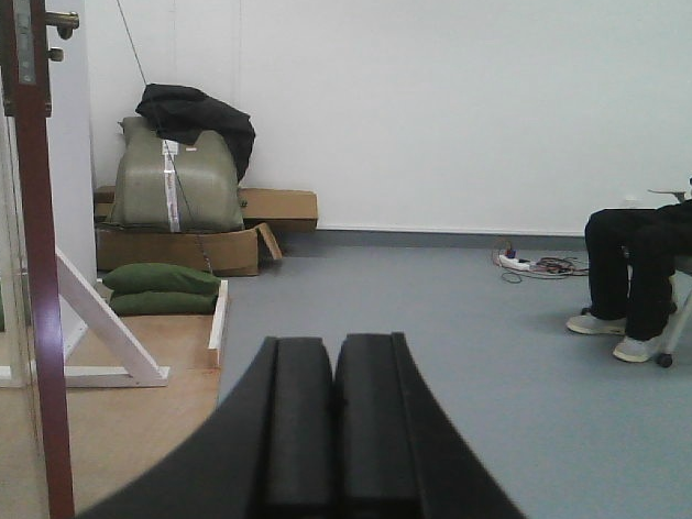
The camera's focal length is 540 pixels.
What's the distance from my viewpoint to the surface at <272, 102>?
Approx. 3.19 m

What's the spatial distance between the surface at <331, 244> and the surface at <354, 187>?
Approx. 0.40 m

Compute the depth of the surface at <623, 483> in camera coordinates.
Approx. 1.59 m

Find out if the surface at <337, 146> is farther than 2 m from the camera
Yes

